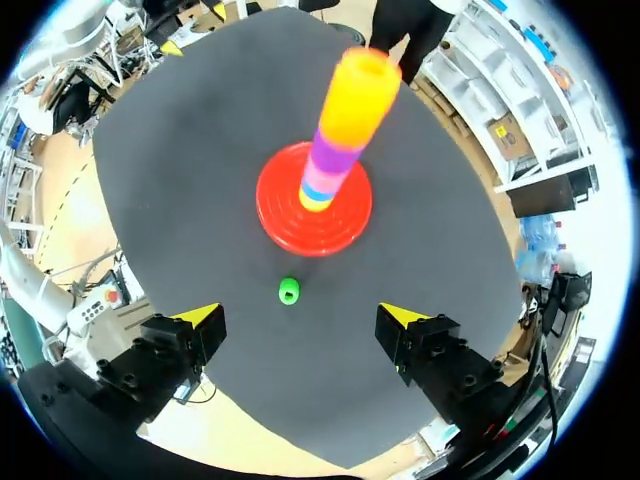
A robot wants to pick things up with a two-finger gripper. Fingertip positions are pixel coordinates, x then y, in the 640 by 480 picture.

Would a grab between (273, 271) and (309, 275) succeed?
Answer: No

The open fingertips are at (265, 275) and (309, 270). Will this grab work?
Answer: No

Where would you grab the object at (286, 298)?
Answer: [[272, 286], [305, 291]]

